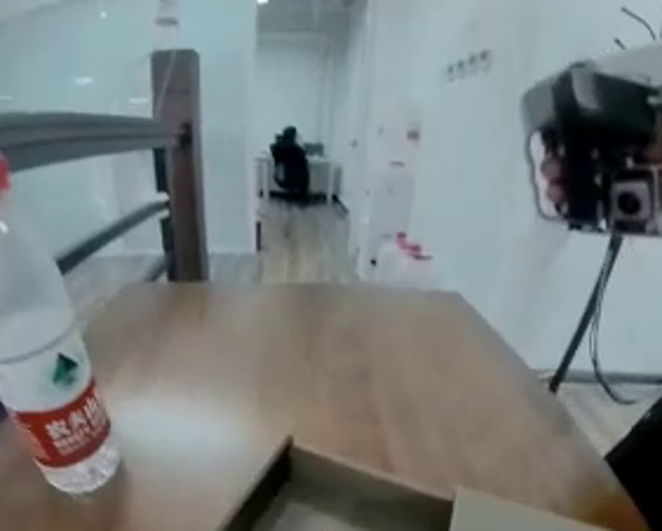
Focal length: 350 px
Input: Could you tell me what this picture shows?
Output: It shows a wooden table with a red-labelled plastic bottle and an open box on it, in a white-walled room with a doorway leading to a desk and black chair, and some dark equipment on the right.
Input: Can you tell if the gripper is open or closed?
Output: No, its jaws aren't clearly visible.
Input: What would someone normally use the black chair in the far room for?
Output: It is normally used for sitting on, such as while working at a desk.
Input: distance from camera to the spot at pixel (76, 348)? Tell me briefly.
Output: Around 20.2 cm.
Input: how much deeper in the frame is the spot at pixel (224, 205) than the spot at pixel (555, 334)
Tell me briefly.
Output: The spot at pixel (224, 205) is farther by 158.8 cm.
